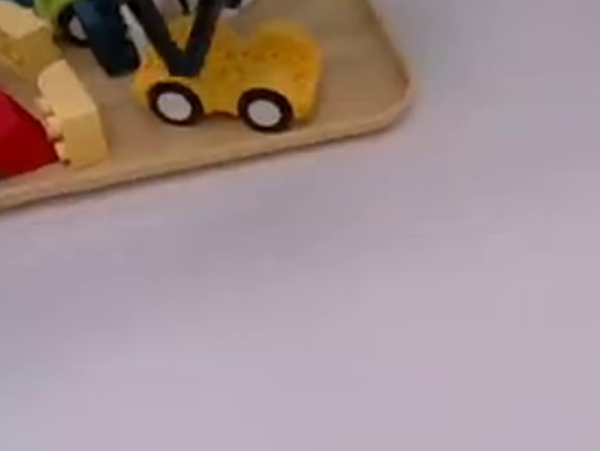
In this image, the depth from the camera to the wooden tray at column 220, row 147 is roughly 0.456 metres.
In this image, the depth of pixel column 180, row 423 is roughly 0.355 metres.
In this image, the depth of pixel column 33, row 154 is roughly 0.459 metres.
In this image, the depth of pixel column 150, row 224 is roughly 0.435 metres.
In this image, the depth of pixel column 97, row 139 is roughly 0.456 metres.
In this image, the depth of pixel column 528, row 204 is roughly 0.426 metres.
